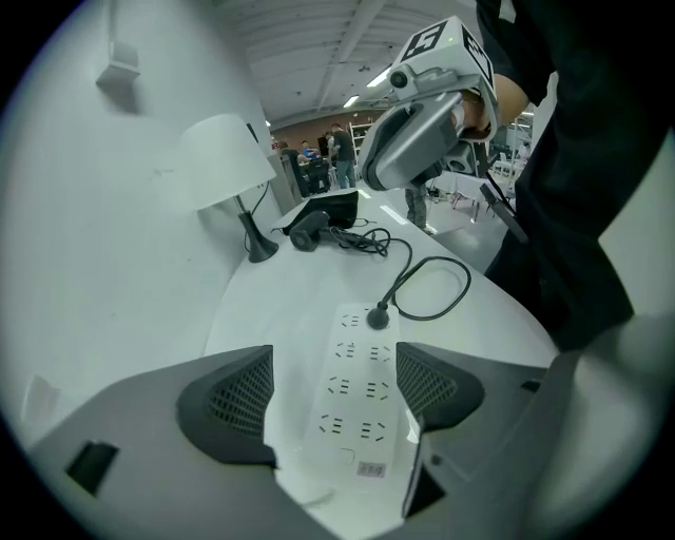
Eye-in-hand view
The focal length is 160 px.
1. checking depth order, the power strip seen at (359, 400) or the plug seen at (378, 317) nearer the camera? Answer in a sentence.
It's the power strip.
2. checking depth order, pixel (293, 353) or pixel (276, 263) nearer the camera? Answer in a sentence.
It's pixel (293, 353).
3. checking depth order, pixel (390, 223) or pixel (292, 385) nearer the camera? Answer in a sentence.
It's pixel (292, 385).
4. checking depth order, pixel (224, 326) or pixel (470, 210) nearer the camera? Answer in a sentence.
It's pixel (224, 326).
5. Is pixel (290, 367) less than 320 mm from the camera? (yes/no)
yes
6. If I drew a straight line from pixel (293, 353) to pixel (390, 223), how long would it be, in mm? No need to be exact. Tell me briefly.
Approximately 416 mm.
